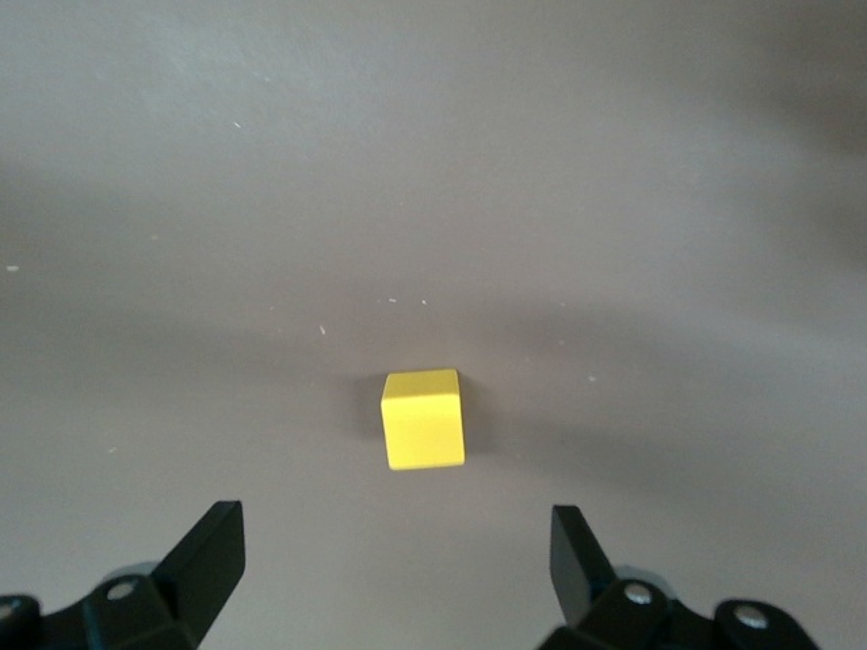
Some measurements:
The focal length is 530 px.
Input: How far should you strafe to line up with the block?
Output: Right: 0.4 cm.
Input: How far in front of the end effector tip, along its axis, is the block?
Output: 16.7 cm.
